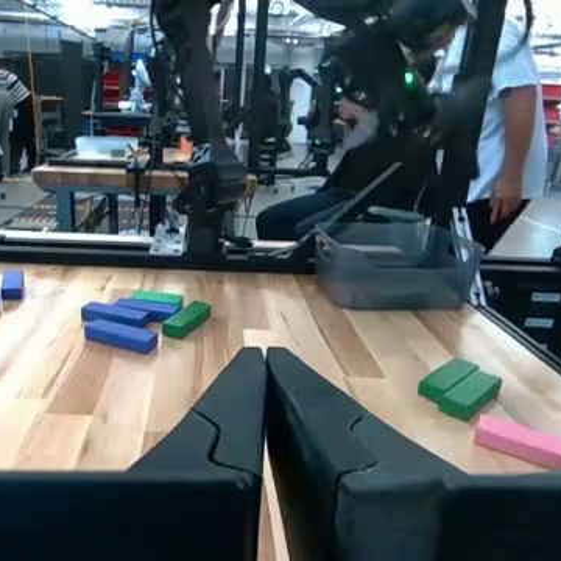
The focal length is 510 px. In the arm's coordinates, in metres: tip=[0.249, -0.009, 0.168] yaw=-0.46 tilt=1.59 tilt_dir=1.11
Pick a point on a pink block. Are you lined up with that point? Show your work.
Pink block: pixel (507, 437)
Where the gripper would land if lowered vertically: below the picture
Error right in the picture ~ 0.214 m
Error up in the picture ~ 0.231 m
Picture right, in the arm's axes = (cos(yaw), sin(yaw)) = (cos(-0.46), sin(-0.46)) = (0.896, -0.444)
Picture up, in the arm's axes = (-sin(yaw), cos(yaw)) = (0.444, 0.896)
Move = error right * picture right + error up * picture up = 0.214 * (0.896, -0.444) + 0.231 * (0.444, 0.896) = (0.294, 0.112) m
Target = tip + move = (0.249, -0.009) + (0.294, 0.112) = (0.543, 0.103) m
Length of the move = sqrt(0.294**2 + 0.112**2) = 0.315 m
Lined up (within 0.02 m)? 0.315 >= 0.02, so no
